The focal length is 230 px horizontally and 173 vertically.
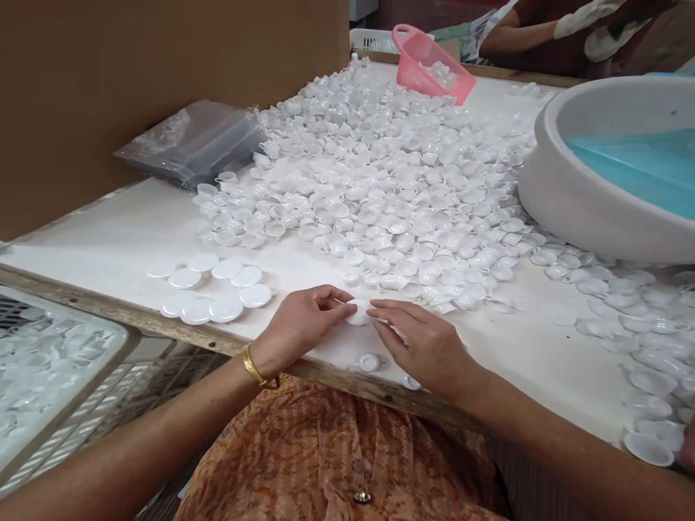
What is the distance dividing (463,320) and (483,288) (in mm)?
65

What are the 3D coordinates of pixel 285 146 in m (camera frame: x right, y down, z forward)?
(-0.130, -0.315, 0.476)

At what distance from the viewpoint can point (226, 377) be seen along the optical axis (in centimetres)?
18.9

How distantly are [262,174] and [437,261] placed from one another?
37.9 cm

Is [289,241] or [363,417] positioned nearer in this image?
[363,417]

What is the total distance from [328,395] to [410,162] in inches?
20.47

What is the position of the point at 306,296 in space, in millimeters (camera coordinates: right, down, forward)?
(-43, 50, 243)

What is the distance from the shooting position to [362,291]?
1.073 feet

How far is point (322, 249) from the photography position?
0.351m

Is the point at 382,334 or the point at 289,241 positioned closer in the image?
the point at 382,334

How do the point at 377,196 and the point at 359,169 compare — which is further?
the point at 359,169

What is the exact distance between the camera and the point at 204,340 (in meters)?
0.266

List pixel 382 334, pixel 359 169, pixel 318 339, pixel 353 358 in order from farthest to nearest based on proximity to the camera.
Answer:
pixel 359 169 → pixel 353 358 → pixel 382 334 → pixel 318 339

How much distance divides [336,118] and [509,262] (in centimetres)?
52.4

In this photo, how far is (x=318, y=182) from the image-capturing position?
39.9 cm

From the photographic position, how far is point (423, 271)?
0.323 metres

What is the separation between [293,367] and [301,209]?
11.56 inches

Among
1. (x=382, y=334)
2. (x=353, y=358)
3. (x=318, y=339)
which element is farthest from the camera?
(x=353, y=358)

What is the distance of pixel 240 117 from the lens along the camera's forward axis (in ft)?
1.250

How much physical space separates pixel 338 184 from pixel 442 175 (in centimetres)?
18.8

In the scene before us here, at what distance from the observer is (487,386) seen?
0.201 m

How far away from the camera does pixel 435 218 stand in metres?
0.368

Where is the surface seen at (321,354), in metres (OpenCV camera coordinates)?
(-0.032, 0.153, 0.284)
